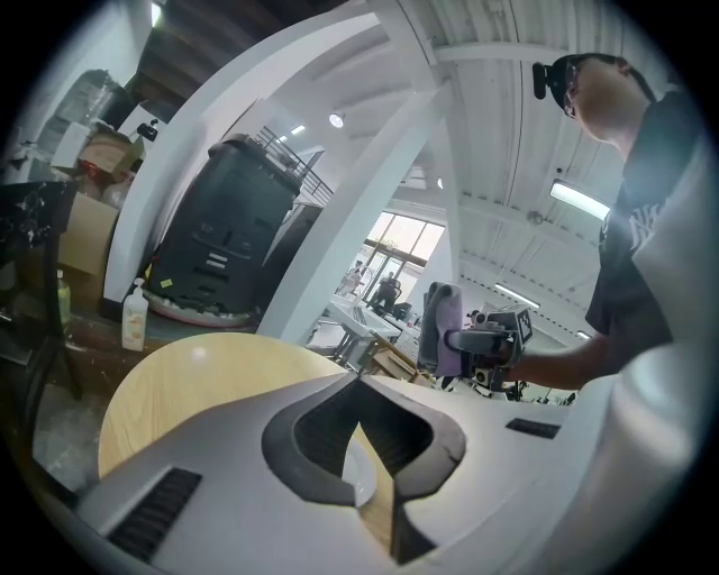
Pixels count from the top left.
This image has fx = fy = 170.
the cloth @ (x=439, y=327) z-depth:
21.3 cm
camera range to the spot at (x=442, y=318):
21.6 cm
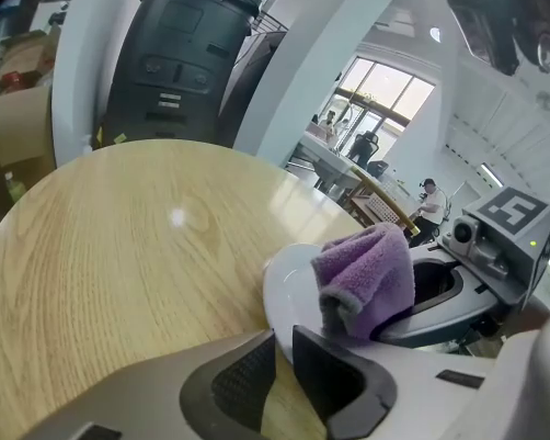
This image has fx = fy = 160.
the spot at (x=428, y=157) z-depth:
335.9 cm
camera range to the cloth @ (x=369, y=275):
7.0 cm
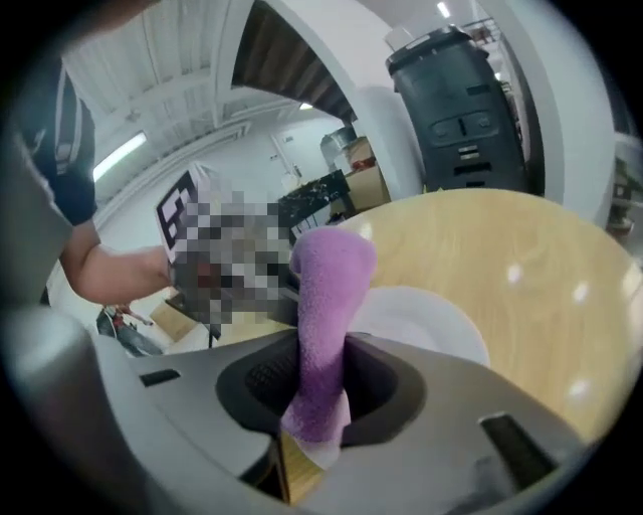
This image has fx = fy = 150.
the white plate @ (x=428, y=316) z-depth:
10.4 cm
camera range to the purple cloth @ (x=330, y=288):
8.7 cm
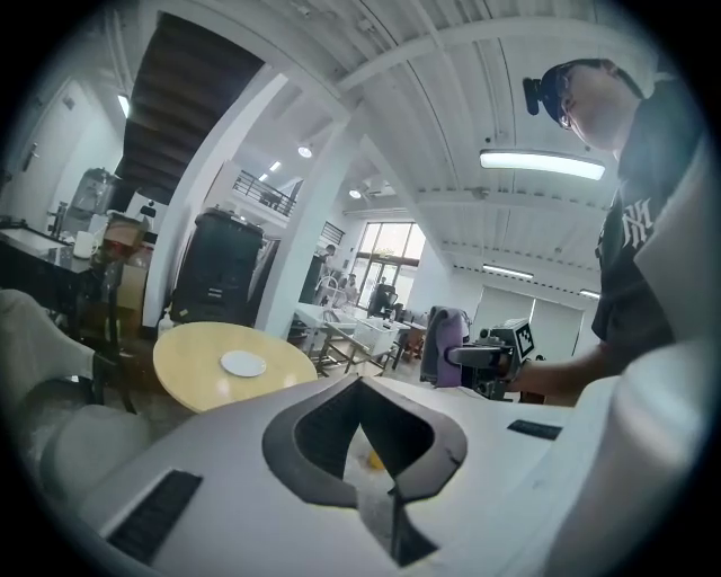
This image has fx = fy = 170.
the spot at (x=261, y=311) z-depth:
122.0 cm
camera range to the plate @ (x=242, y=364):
46.6 cm
